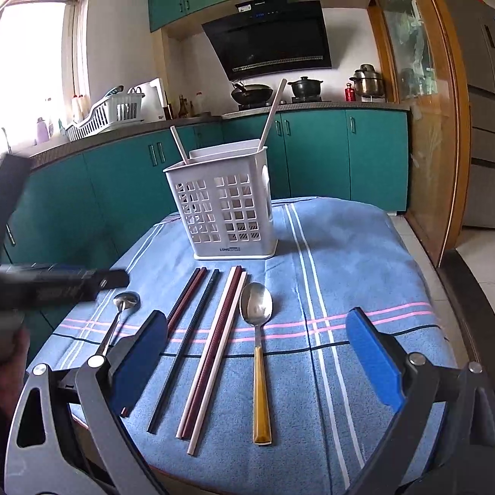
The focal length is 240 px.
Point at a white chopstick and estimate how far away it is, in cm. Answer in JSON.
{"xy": [243, 275], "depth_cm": 32.1}
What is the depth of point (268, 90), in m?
1.456
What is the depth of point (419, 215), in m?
1.206
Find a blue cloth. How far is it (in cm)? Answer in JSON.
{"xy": [340, 256], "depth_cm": 32.6}
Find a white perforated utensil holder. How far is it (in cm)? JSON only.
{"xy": [222, 191], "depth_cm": 30.9}
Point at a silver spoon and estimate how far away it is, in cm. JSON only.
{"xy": [125, 299], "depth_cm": 29.2}
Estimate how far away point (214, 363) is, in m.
0.203
